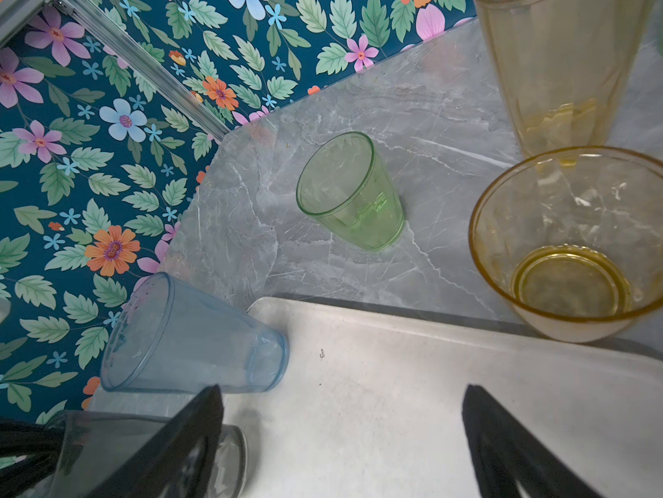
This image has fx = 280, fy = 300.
Operator: Tell me how far into the scene pixel <514, 477> sits, measured from the camera. (Unit: millimeters)
Robot: 68 millimeters
Operator: Tell me the distance between the camera and pixel <598, 307>. (Unit: millimeters)
Robot: 171 millimeters
Operator: How far is pixel <322, 474> from me, looking through this camera? (Unit: millimeters)
Robot: 231 millimeters
